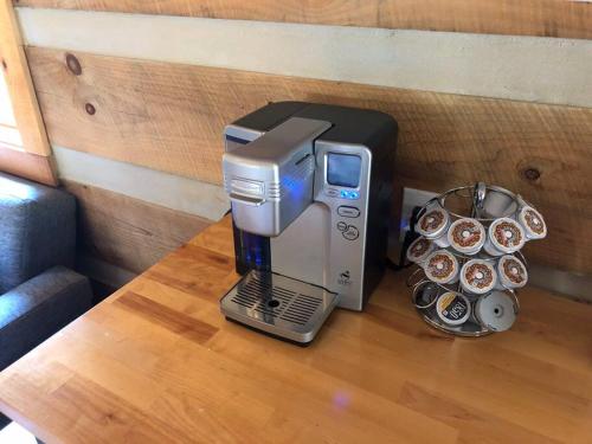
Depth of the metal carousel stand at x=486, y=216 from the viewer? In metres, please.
about 1.10 m
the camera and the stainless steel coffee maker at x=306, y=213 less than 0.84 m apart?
no
